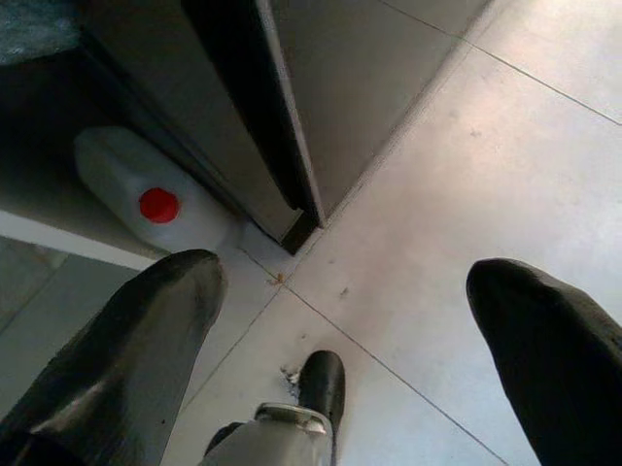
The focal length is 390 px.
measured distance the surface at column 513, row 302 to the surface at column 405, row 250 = 0.583 m
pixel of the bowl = not visible
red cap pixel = column 159, row 199
